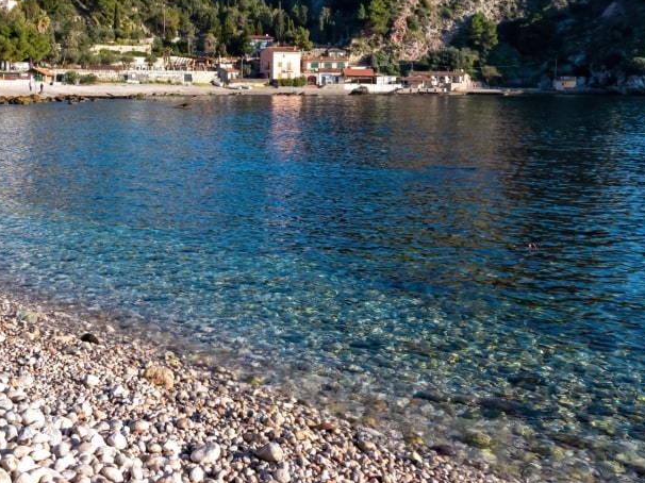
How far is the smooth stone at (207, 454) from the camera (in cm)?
651.6
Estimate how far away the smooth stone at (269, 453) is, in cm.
669.5
